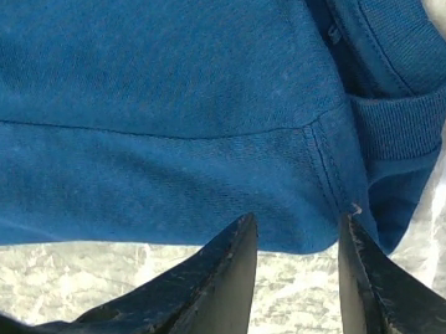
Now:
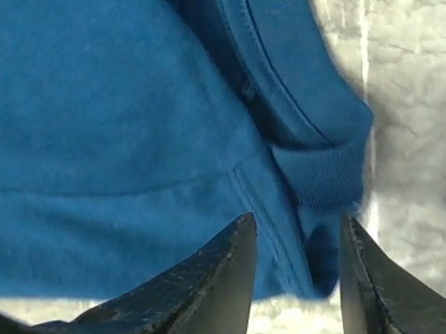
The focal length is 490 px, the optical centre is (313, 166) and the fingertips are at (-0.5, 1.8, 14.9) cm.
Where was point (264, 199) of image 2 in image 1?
[336, 155]
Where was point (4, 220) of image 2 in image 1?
[74, 159]
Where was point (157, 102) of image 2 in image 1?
[241, 44]
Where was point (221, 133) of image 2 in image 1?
[303, 82]
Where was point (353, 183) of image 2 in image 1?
[432, 134]
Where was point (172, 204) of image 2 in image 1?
[243, 152]
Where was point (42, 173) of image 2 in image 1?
[117, 112]
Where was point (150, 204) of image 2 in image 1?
[222, 151]
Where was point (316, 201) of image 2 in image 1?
[392, 153]
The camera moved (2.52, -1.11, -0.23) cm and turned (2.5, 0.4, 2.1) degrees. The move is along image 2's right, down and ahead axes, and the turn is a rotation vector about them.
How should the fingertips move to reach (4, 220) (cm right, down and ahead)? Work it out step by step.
Match in image 1: (74, 159)
Lens distortion: small
Corrected for the turn = (74, 159) rotated by (-2.5, -0.4, -2.1) degrees = (70, 189)
Shift in x = 70 - 4 = 66 px
Pixels from centre = 70 - 313 = -243 px
Depth = (focal length * move right - pixels from centre * move ahead) / shift = (490 * 2.52 - (-243) * (-0.23)) / 66 = (1234.8 - 55.89) / 66 = 1178.91 / 66 = 17.9 cm
Right of the camera = (x - centre x) * depth / focal length = (4 - 313) * 17.9 / 490 = -11.3 cm
Down from the camera = (y - centre y) * depth / focal length = (220 - 166) * 17.9 / 490 = 2.0 cm
Offset = (right, down, depth) - fingertips = (-11.3, 2.0, 17.9) - (-0.5, 1.8, 14.9) = (-10.8, 0.2, 3.0) cm
Between the fingers? no
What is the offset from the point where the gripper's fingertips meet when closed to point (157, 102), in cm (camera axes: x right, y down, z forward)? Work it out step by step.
Match in image 1: (241, 44)
Lens distortion: small
Corrected for the turn = (241, 44) rotated by (-2.5, -0.4, -2.1) degrees = (234, 69)
Shift in x = 234 - 157 = 77 px
Pixels from centre = 234 - 313 = -79 px
Depth = (focal length * move right - pixels from centre * move ahead) / shift = (490 * 2.52 - (-79) * (-0.23)) / 77 = (1234.8 - 18.17) / 77 = 1216.63 / 77 = 15.8 cm
Right of the camera = (x - centre x) * depth / focal length = (157 - 313) * 15.8 / 490 = -5.0 cm
Down from the camera = (y - centre y) * depth / focal length = (102 - 166) * 15.8 / 490 = -2.1 cm
Offset = (right, down, depth) - fingertips = (-5.0, -2.1, 15.8) - (-0.5, 1.8, 14.9) = (-4.5, -3.9, 0.9) cm
Between the fingers? no
